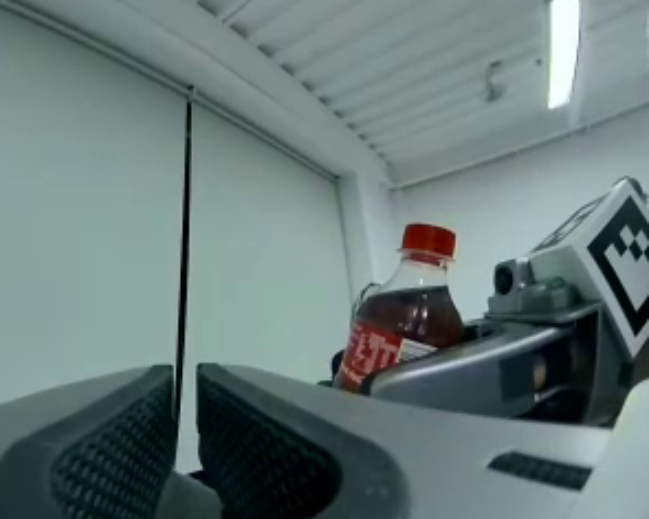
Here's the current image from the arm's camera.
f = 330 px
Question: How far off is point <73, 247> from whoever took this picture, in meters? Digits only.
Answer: 0.939

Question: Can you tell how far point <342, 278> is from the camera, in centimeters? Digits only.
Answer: 273.2

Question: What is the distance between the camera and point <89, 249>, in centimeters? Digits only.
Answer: 99.3

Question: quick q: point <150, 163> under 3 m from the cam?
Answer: Yes.

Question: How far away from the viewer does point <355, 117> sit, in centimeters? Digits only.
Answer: 266.2

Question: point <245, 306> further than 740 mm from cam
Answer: Yes.

